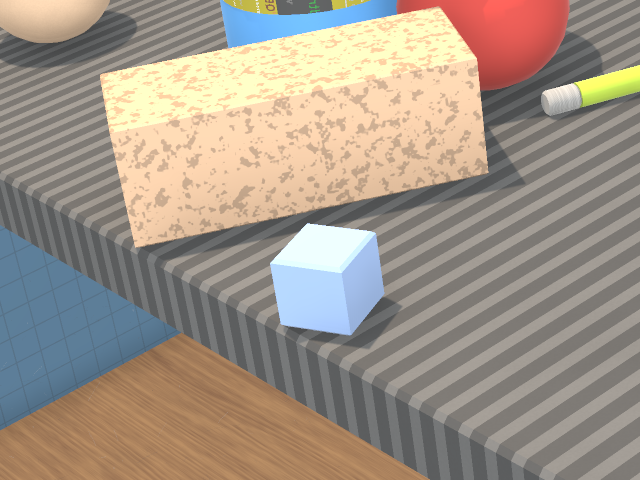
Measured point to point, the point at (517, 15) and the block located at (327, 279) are 17 centimeters apart.
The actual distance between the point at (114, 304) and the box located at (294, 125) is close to 123 centimeters.
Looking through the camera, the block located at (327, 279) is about 53 centimeters away.
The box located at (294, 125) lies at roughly 60 centimeters from the camera.
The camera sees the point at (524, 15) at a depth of 65 centimeters.
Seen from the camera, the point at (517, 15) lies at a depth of 65 centimeters.
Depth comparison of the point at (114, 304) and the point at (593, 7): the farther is the point at (114, 304).
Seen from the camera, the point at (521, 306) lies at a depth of 54 centimeters.
